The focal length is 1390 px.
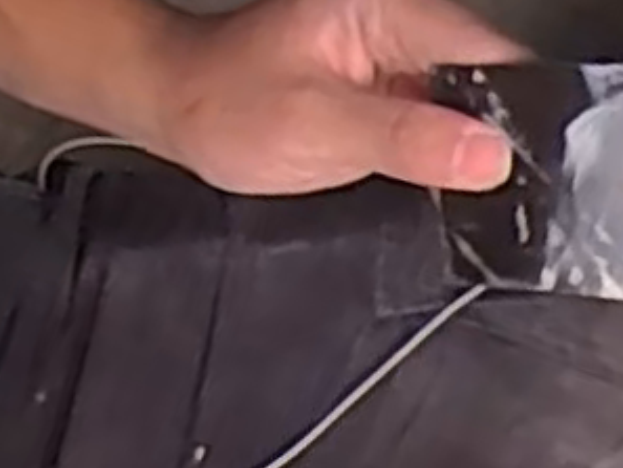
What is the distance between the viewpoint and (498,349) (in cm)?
57.1

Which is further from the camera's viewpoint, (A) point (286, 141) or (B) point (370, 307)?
(B) point (370, 307)

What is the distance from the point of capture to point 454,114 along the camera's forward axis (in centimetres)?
38.3

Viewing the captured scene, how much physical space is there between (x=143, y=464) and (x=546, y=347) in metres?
0.17

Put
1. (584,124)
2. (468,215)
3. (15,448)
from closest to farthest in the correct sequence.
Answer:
(584,124) < (468,215) < (15,448)

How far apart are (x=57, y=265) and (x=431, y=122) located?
0.714ft

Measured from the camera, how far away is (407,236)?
1.873 feet

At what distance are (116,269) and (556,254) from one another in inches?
8.58

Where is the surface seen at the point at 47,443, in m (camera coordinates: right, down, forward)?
(-0.101, 0.080, 0.540)

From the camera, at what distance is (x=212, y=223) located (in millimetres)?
569

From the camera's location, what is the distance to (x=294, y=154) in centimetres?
39.4

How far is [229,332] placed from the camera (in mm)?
553

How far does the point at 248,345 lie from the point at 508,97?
21.2 centimetres

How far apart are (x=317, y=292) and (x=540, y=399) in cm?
10.5

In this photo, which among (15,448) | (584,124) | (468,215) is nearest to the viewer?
(584,124)

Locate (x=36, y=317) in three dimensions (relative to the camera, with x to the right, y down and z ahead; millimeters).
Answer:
(-106, 32, 544)

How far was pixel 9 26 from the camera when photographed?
45.5cm

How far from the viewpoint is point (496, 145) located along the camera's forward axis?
38.1 centimetres

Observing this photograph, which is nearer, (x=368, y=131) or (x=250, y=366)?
(x=368, y=131)

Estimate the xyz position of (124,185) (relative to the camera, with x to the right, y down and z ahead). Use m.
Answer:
(-0.081, -0.021, 0.606)

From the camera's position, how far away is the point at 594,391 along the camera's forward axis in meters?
0.59

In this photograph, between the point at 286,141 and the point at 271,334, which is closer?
the point at 286,141

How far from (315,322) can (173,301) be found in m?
0.06
